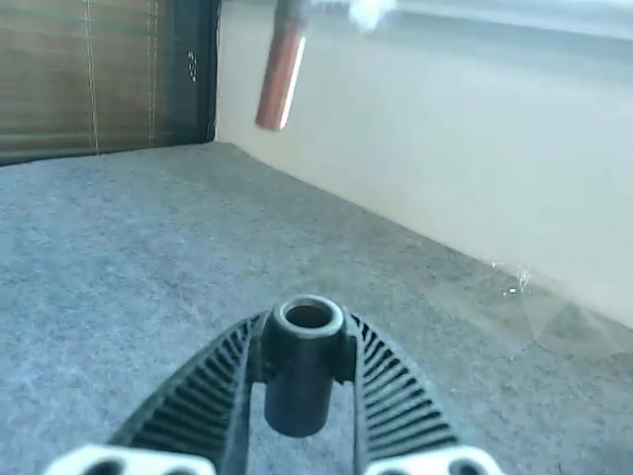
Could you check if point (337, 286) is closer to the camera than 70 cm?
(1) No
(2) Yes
2
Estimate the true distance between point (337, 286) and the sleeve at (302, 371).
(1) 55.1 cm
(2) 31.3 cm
2
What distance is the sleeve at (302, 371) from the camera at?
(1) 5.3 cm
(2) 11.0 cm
2
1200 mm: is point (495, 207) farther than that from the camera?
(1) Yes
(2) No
2
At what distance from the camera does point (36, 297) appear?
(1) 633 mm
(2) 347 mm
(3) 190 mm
2
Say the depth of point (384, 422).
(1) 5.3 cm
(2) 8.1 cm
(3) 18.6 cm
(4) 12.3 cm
2
